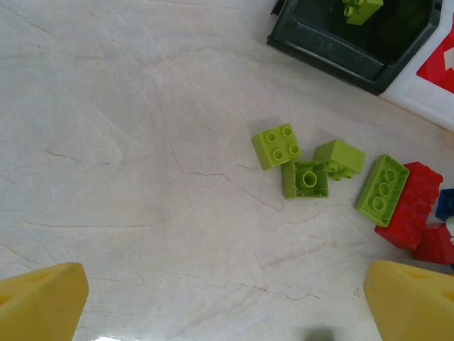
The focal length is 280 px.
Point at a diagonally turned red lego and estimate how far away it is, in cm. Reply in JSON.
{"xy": [402, 232], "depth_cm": 25.0}
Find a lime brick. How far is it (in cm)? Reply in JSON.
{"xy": [277, 145], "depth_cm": 23.5}
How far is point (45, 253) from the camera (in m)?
0.198
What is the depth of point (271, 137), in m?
0.236
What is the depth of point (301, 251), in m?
0.245
